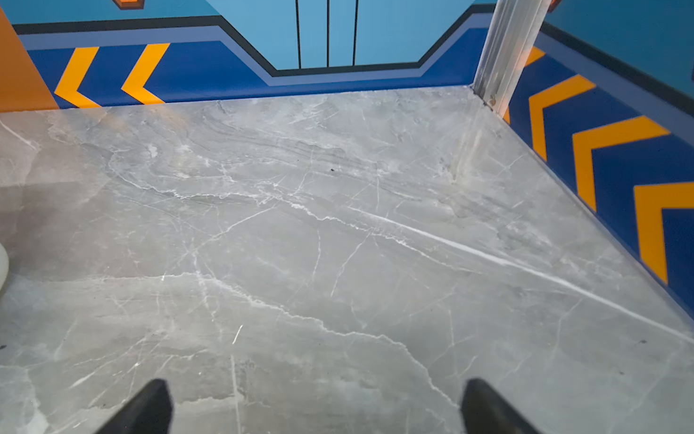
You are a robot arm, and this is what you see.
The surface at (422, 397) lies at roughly 174 mm from the camera.
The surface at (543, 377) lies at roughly 186 mm from the camera.
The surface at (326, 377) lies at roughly 176 mm from the camera.
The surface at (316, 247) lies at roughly 236 mm from the camera.
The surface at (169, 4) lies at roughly 346 mm from the camera.
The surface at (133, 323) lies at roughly 188 mm from the camera.
